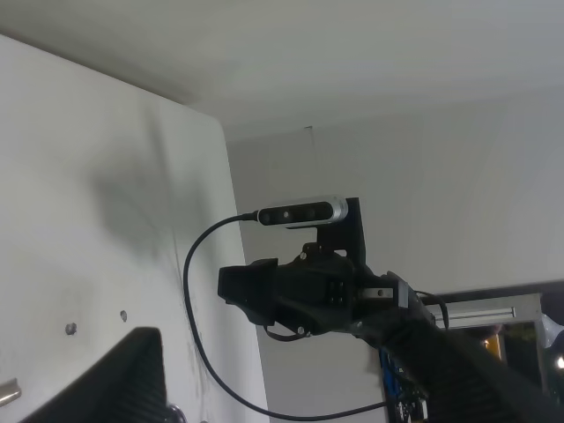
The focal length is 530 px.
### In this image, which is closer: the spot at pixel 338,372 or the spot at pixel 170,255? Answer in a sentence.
The spot at pixel 170,255 is closest.

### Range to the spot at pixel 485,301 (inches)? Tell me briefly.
42.0 inches from the camera.

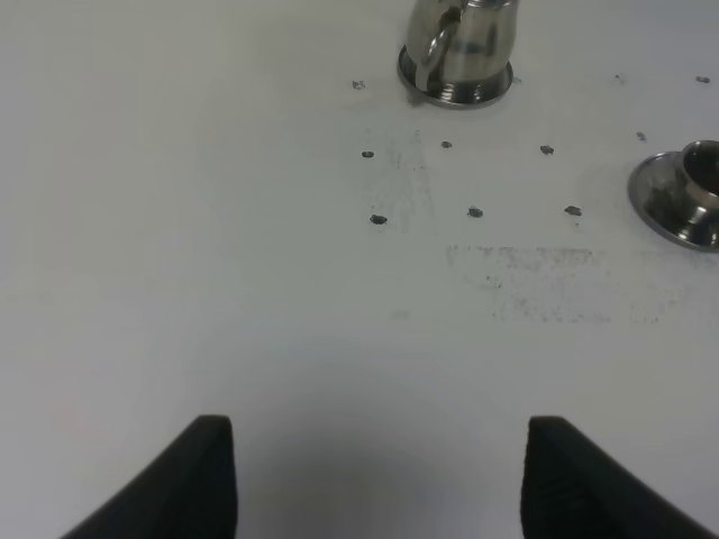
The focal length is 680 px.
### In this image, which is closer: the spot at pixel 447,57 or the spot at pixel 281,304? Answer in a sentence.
The spot at pixel 281,304 is closest.

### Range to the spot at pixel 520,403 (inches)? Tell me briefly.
15.5 inches from the camera.

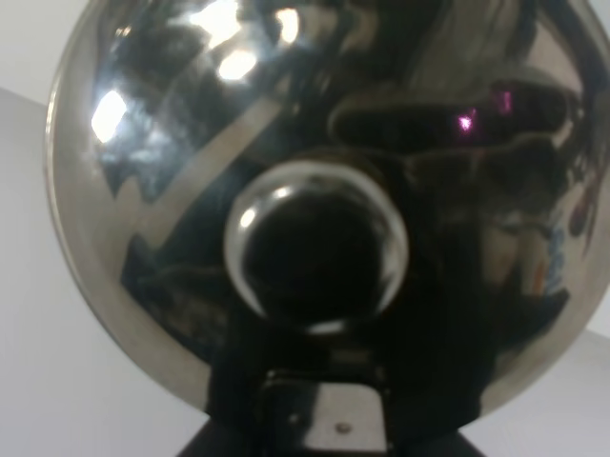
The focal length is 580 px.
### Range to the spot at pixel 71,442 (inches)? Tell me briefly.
16.5 inches from the camera.

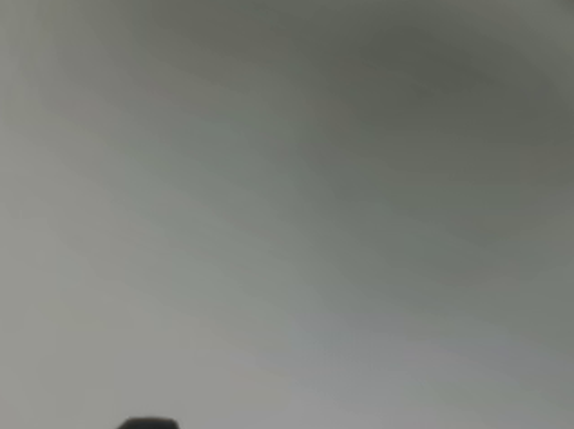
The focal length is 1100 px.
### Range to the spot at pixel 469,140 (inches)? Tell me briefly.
12.1 inches from the camera.

